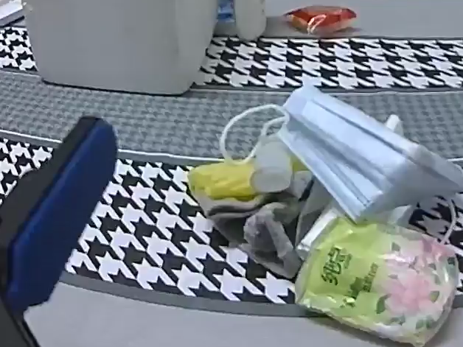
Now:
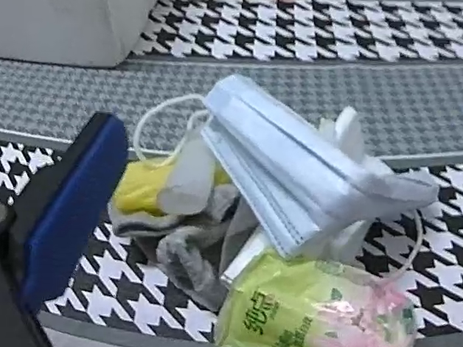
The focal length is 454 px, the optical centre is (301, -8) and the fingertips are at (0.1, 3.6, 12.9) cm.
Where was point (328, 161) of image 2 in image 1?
[389, 142]
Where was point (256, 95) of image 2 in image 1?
[327, 99]
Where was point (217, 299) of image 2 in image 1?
[294, 266]
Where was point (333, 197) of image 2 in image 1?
[394, 167]
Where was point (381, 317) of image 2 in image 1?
[430, 265]
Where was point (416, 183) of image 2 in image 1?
[451, 166]
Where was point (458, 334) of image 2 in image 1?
out of view
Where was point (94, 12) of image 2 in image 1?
[166, 46]
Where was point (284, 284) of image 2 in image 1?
[354, 240]
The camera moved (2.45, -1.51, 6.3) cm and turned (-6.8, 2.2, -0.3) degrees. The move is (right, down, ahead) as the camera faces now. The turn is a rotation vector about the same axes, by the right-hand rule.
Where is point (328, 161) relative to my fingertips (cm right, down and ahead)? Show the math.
Match in image 1: (389, 142)
Lens distortion: small
Without the rotation = (389, 142) rotated by (6.8, -2.2, 0.3) degrees = (368, 84)
Shift in y = 84 - 161 = -77 px
Pixels from centre = 84 - (-8) = 92 px
Depth = (focal length * move down - pixels from centre * move ahead) / shift = (454 * (-1.51) - 92 * 6.3) / (-77) = (-685.54 - 579.6) / (-77) = -1265.14 / (-77) = 16.4 cm
Right of the camera ~ 1.0 cm
Down from the camera ~ 6.5 cm
From the fingertips = (right, down, depth) - fingertips = (1.0, 6.5, 16.4) - (0.1, 3.6, 12.9) = (0.9, 2.9, 3.5) cm
Is that point where the fingertips would close? no
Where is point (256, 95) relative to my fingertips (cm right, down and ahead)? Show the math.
Match in image 1: (327, 99)
Lens distortion: small
Without the rotation = (327, 99) rotated by (6.8, -2.2, 0.3) degrees = (309, 43)
Shift in x = 309 - 256 = 53 px
Pixels from centre = 309 - 301 = 8 px
Depth = (focal length * move right - pixels from centre * move ahead) / shift = (454 * 2.45 - 8 * 6.3) / 53 = (1112.3 - 50.4) / 53 = 1061.9 / 53 = 20.0 cm
Right of the camera ~ -2.1 cm
Down from the camera ~ 4.7 cm
From the fingertips = (right, down, depth) - fingertips = (-2.1, 4.7, 20.0) - (0.1, 3.6, 12.9) = (-2.2, 1.1, 7.1) cm
Is that point where the fingertips would close? no
